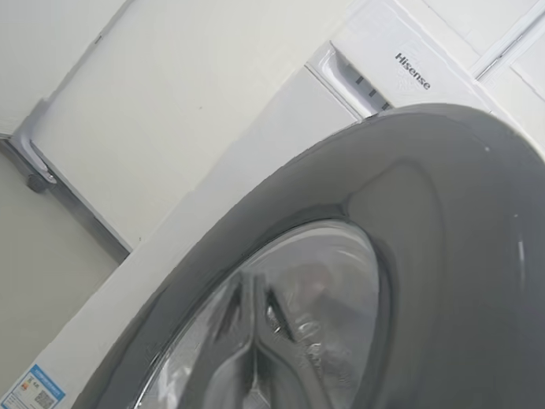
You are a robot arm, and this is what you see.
How far does the surface at [105, 195] lie from the point of view of this shot in meters?
1.068 metres
distance camera the surface at [142, 133]
I need it in meters.
1.053 metres
The surface at [377, 65] vs the surface at [60, 215]: is the first one nearer the camera?
yes
How far off is the surface at [60, 215] from the surface at [158, 270] in meters?
0.746 metres
So how far away from us is the surface at [94, 12] in this picture in meters?
0.958 metres
Please identify which of the surface at [114, 61] and the surface at [158, 270] is nearest the camera.
the surface at [158, 270]
